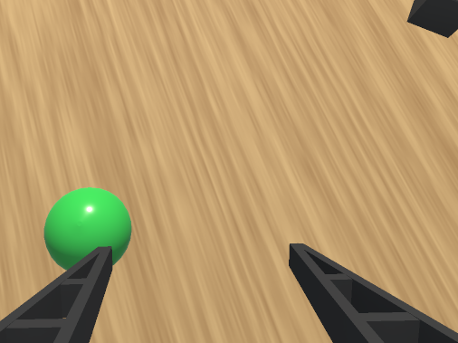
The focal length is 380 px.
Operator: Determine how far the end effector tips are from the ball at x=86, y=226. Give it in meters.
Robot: The ball at x=86, y=226 is 0.056 m away.
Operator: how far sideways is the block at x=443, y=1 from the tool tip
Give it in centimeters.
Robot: 15.2 cm to the right, roughly.
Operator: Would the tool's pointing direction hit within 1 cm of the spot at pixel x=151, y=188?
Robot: No.
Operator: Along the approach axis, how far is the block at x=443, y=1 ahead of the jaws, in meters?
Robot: I'd say 0.112 m.
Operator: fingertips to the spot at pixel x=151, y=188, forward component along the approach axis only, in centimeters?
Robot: I'd say 7.8 cm.
